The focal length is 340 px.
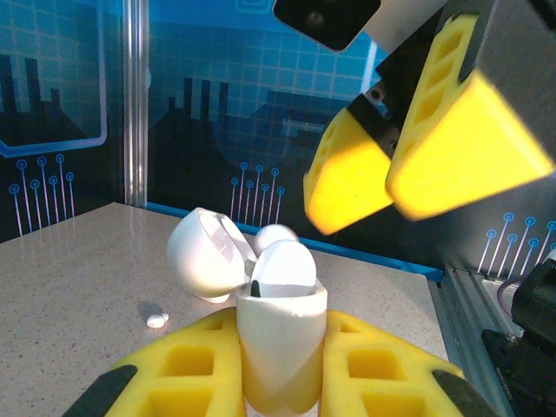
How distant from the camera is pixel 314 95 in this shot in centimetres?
67.0

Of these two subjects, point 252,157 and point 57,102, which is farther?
point 252,157

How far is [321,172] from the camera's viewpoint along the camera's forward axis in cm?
16.1

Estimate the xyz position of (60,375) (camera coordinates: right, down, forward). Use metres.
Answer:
(-0.216, 0.166, 0.331)

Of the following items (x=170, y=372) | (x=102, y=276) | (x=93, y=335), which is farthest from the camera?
(x=102, y=276)

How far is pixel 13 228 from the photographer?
57.4cm

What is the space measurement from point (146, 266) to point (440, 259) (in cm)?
56.1

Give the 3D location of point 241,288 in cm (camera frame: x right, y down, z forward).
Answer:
(-0.8, 1.9, 7.8)

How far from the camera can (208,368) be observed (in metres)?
0.069

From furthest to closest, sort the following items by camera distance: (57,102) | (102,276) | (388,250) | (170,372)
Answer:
(388,250) → (57,102) → (102,276) → (170,372)

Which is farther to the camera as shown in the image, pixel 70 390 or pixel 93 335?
pixel 93 335

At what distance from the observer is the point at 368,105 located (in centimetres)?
17.6

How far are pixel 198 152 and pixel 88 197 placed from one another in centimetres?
25.3

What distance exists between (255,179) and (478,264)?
0.488m

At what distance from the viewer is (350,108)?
0.173m

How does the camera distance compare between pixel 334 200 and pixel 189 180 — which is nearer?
pixel 334 200

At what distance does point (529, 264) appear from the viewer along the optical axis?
641mm

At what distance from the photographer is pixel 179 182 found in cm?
81.1

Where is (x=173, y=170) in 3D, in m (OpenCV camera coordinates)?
(-0.249, -0.089, 0.806)

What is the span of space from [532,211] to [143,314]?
68.0 cm

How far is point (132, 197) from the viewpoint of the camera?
0.822m

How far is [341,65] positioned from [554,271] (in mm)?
479

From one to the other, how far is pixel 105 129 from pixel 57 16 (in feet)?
0.714
